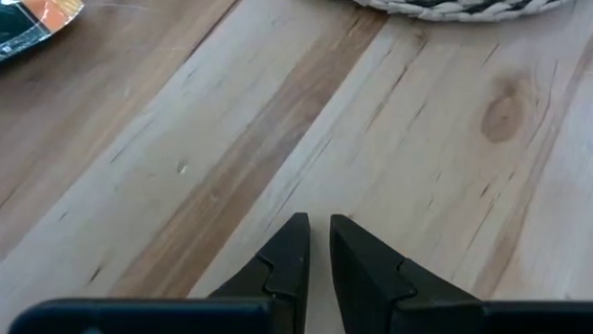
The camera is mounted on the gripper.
* **depth at the point at 537,259:** 14 centimetres
* **camera-to-point at 136,202 distance:** 10 centimetres
* **estimated 3D distance, the point at 136,202 to the point at 537,259:** 15 centimetres
* **the point at 172,260 range from camera:** 10 centimetres
* **the point at 343,143 → the point at 460,283 length:** 7 centimetres
* **depth reading for the point at 123,139:** 10 centimetres
* **camera distance the point at 576,45 minus the point at 460,283:** 4 centimetres
